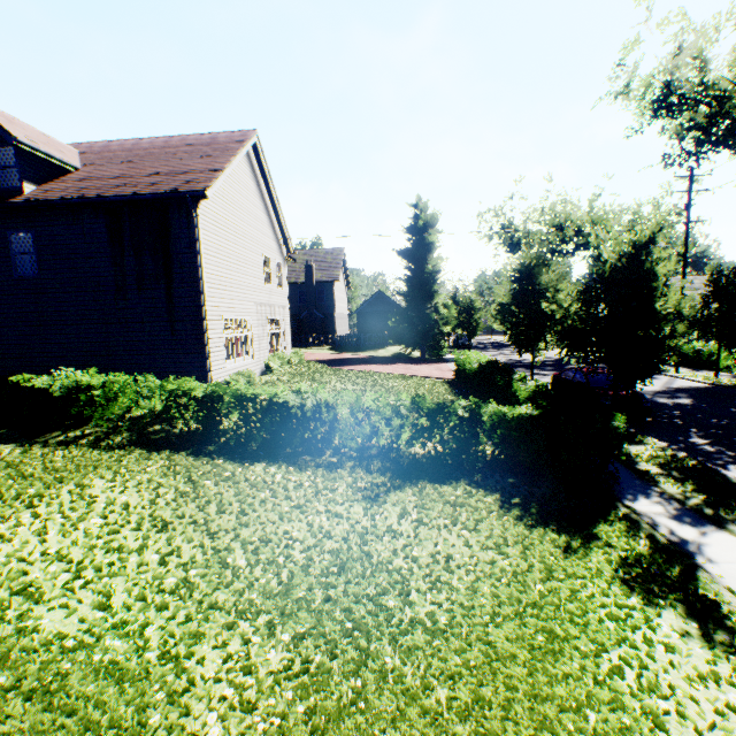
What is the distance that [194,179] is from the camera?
12992 mm

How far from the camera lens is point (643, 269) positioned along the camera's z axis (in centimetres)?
1034

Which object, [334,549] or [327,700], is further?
[334,549]

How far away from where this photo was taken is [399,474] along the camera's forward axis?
8180 mm

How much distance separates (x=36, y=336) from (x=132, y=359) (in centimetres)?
381

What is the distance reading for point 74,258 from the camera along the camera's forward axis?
1318 cm

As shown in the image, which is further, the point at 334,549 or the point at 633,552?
the point at 633,552

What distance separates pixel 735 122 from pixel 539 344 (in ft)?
64.4

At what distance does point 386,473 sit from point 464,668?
14.9 feet

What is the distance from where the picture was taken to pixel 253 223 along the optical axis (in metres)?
17.6

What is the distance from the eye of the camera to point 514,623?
4.35 m

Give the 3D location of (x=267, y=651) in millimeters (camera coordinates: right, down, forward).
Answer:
(-1026, 2890, 3752)

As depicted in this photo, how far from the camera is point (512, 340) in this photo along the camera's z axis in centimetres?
1848

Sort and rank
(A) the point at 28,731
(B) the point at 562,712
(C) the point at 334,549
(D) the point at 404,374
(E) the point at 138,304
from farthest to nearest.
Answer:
(D) the point at 404,374 → (E) the point at 138,304 → (C) the point at 334,549 → (B) the point at 562,712 → (A) the point at 28,731

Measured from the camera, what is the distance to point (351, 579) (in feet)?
15.9

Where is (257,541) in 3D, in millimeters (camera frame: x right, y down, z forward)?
(-1655, 2581, 5488)

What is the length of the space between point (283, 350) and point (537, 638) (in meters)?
19.5

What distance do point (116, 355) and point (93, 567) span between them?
11.0 m

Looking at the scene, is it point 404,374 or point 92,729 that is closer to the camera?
point 92,729

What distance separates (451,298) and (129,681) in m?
43.1

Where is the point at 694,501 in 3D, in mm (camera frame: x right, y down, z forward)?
(6669, 2740, 7527)

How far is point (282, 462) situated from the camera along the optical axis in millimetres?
8383

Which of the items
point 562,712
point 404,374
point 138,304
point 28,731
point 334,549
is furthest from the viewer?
point 404,374
